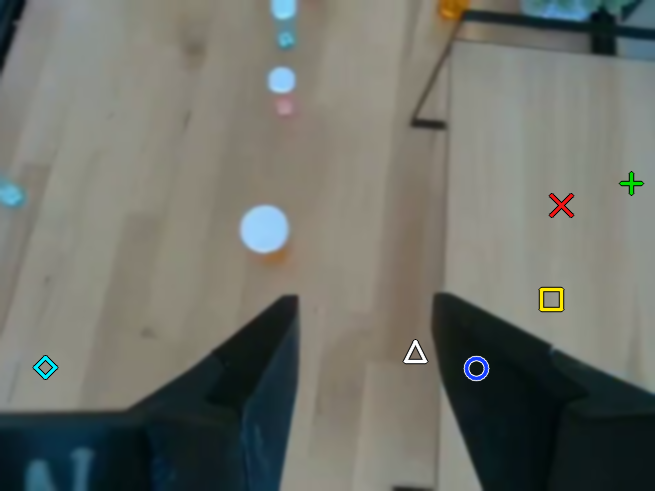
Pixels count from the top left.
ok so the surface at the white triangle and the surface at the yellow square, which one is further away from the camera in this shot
the surface at the white triangle
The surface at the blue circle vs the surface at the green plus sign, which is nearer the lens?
the surface at the blue circle
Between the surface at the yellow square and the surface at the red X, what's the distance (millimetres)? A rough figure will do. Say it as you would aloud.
seventy-six millimetres
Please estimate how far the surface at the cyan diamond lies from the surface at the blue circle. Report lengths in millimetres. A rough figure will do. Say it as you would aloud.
four hundred ninety millimetres
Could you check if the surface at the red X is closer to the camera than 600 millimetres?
yep
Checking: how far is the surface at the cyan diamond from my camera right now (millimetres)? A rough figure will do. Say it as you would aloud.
four hundred forty-six millimetres
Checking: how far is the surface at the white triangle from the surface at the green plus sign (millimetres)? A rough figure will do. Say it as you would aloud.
two hundred forty-six millimetres
